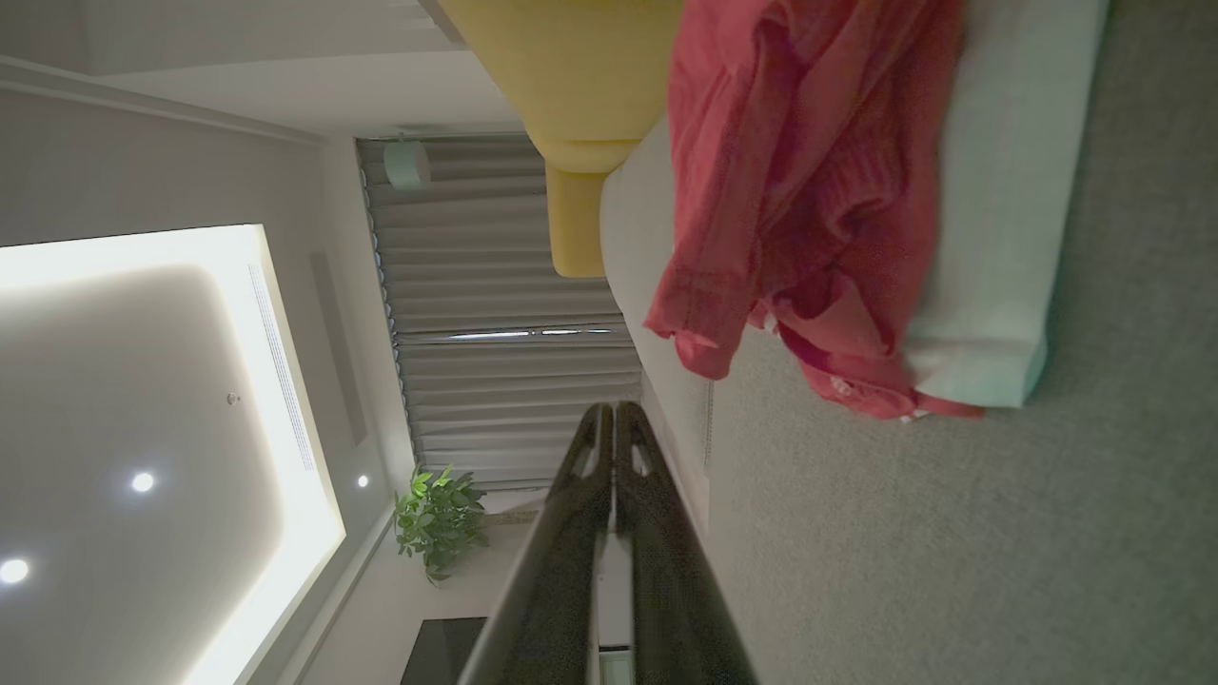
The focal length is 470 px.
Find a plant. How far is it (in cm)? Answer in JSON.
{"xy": [438, 510], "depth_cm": 340.5}
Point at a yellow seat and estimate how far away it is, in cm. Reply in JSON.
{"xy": [573, 53], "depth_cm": 60.7}
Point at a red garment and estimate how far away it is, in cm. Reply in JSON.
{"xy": [810, 82], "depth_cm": 11.4}
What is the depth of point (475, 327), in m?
3.792
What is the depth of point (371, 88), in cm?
194.4
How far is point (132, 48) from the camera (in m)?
1.456
